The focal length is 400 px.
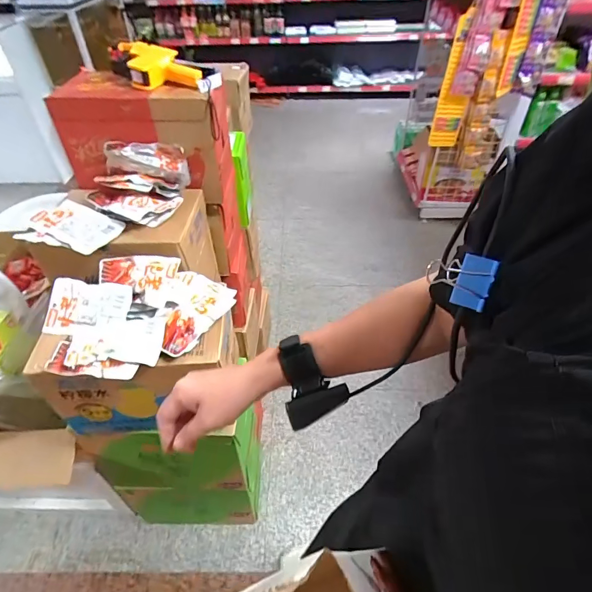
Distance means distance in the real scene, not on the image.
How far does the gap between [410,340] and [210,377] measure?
0.219 m

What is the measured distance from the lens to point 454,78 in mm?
1685

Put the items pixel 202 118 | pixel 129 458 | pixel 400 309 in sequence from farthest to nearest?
pixel 129 458
pixel 202 118
pixel 400 309

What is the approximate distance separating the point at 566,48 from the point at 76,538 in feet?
8.257

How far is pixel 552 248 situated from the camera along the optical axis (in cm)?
19.4

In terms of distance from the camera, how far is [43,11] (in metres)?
2.072

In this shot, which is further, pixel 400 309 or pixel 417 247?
pixel 417 247

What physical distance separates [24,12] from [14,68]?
0.279m

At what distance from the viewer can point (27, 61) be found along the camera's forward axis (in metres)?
2.185

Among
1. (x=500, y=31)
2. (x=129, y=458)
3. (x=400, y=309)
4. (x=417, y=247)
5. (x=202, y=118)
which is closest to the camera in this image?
(x=400, y=309)

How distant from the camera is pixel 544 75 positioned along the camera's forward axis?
1670mm

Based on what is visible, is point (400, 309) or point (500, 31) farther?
point (500, 31)

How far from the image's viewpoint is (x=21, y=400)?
2.758ft

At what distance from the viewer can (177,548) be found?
1.147m

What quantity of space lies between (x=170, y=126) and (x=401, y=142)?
213.5 centimetres

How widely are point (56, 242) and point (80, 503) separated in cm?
89.9

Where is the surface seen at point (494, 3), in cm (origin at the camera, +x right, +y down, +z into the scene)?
(74.2, -109.3, 148.2)

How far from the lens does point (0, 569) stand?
1.113 metres

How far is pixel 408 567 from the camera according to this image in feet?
1.019

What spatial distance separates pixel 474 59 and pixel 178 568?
2059mm

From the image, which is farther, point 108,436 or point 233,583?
point 233,583

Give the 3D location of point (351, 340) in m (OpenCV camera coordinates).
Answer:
(0.058, 0.048, 0.421)

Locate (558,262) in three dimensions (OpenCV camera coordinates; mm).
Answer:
(125, -16, 188)
